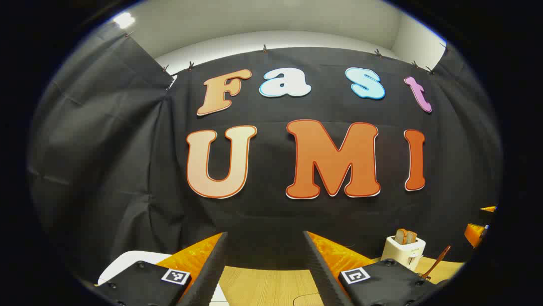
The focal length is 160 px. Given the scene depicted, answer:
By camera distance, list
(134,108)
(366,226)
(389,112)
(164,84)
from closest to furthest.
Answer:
(366,226) < (389,112) < (134,108) < (164,84)

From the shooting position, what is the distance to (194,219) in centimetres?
61.0

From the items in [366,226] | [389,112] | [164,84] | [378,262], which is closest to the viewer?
[378,262]

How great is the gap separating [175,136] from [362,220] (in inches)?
39.43

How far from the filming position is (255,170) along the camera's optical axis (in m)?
0.577

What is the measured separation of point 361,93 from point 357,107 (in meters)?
0.098

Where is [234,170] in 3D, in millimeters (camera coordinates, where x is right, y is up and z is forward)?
(-142, -73, 590)

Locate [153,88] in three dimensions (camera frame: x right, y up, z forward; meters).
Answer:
(-0.804, 0.537, 0.790)

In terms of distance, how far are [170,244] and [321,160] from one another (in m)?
0.859

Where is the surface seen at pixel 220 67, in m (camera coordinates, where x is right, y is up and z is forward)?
(-0.308, 0.616, 0.827)

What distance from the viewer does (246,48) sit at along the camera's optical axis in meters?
0.880

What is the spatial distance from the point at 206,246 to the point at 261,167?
470mm

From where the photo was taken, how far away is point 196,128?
28.46 inches

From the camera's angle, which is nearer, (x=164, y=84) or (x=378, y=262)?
(x=378, y=262)

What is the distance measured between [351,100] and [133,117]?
3.616ft

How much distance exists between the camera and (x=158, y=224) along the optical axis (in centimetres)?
58.7

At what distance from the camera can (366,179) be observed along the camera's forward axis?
490mm

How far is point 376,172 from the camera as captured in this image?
485 millimetres

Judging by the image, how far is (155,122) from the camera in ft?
2.607

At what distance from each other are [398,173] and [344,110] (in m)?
0.353

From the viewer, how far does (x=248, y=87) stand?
712 millimetres

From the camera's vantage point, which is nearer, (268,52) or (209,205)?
(209,205)
